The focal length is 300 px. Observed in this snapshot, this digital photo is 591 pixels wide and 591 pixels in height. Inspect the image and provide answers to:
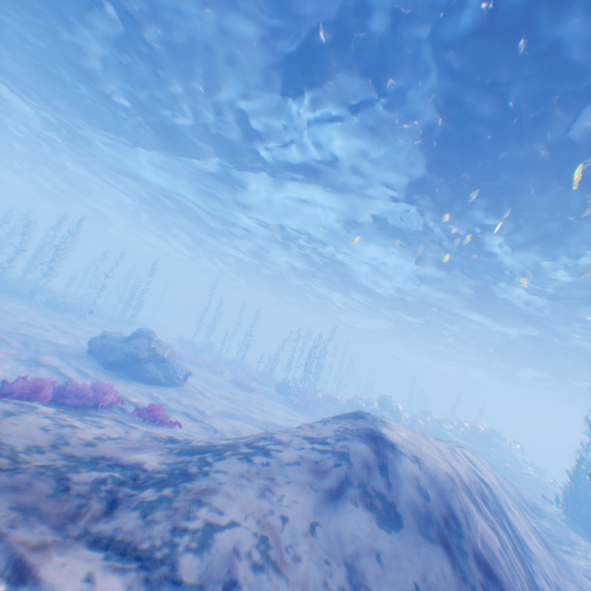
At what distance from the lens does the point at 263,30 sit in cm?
920

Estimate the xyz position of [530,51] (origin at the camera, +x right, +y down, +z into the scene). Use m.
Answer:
(5.73, -5.95, 7.20)

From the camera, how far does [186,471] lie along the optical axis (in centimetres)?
375

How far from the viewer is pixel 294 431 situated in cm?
512

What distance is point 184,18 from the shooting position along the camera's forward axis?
9867 millimetres

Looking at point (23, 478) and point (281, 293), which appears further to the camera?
point (281, 293)

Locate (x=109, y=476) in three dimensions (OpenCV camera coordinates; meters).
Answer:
(-2.12, 2.06, 3.37)

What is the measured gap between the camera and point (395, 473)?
428 centimetres

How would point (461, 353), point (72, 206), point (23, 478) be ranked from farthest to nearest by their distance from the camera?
point (72, 206) → point (461, 353) → point (23, 478)

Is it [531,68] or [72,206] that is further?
[72,206]

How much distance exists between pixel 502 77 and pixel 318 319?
5670cm

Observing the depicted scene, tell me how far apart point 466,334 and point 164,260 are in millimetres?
62052

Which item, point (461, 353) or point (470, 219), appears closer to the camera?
point (470, 219)

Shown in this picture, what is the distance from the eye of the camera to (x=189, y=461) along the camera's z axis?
4016 mm

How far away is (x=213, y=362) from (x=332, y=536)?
1037 inches

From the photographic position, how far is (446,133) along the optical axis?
10141mm

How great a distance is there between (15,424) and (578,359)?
119ft

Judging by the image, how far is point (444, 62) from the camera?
813 centimetres

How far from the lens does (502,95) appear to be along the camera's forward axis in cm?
836

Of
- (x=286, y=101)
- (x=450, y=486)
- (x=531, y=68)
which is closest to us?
(x=450, y=486)

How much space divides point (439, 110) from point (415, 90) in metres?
1.05

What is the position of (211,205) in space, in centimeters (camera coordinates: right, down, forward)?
(-708, -755, 2477)

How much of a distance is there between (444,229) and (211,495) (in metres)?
15.9
